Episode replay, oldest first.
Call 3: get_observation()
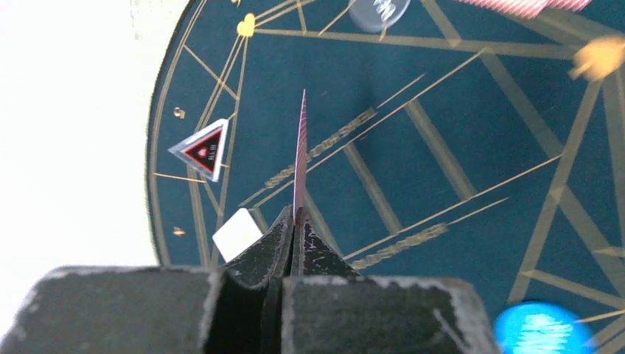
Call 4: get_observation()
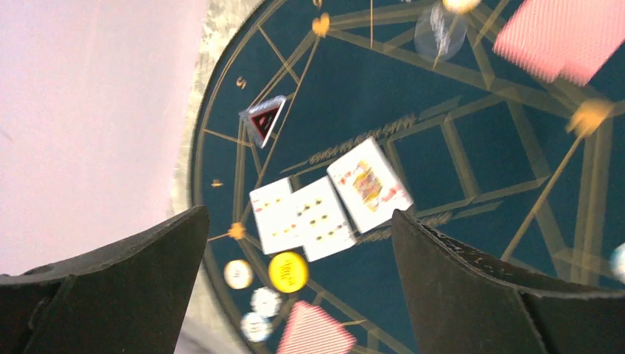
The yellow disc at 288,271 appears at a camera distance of 41 cm.
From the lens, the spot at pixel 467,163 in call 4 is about 32 cm away.
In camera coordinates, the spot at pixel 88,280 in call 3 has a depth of 3 cm.
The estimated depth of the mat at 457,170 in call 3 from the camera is 24 cm.
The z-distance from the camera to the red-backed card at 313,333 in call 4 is 40 cm.
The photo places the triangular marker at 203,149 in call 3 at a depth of 34 cm.
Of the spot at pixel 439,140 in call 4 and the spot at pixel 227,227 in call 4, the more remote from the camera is the spot at pixel 227,227 in call 4.
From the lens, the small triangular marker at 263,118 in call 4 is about 40 cm away.
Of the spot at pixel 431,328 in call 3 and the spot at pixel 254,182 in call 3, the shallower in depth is the spot at pixel 431,328 in call 3.
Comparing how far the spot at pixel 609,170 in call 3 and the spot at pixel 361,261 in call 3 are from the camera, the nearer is the spot at pixel 609,170 in call 3.
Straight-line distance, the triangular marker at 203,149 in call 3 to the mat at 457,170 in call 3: 25 cm.
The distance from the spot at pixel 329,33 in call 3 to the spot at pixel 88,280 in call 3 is 29 cm.
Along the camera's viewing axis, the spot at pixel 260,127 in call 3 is 33 cm out.
